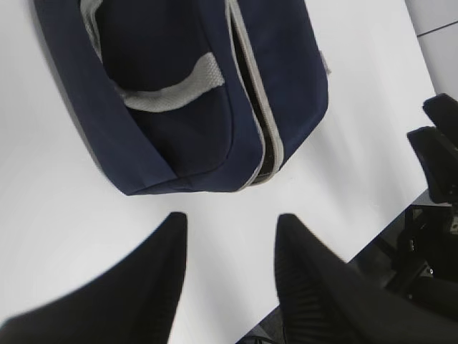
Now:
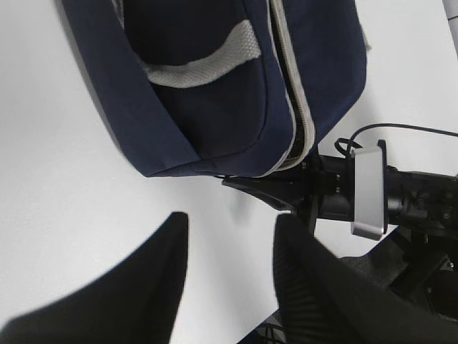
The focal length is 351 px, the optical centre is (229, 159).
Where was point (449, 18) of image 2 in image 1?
[419, 35]
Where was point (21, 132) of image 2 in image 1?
[3, 156]
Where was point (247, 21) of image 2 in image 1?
[210, 54]
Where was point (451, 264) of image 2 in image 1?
[431, 271]
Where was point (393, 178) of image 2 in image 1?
moved
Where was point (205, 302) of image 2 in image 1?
[190, 318]
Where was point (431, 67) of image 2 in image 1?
[403, 81]
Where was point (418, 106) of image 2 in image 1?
[391, 119]
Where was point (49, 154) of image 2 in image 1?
[31, 176]
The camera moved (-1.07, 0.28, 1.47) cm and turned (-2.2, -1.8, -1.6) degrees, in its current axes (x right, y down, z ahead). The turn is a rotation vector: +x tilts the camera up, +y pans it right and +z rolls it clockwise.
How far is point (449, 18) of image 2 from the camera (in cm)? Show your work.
Same point in image 1: (419, 35)
Lens distortion: small
Corrected for the turn = (419, 35) rotated by (2.2, 1.8, 1.6) degrees = (440, 23)
Parallax in x = 440 - 449 = -9 px, too small to triangulate
Estimated depth ~ 66.1 cm
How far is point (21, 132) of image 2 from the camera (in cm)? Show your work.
Same point in image 1: (3, 156)
Lens distortion: small
Corrected for the turn = (3, 156) rotated by (2.2, 1.8, 1.6) degrees = (18, 137)
Parallax in y = 137 - 132 = 5 px, too small to triangulate
Estimated depth ~ 33.5 cm
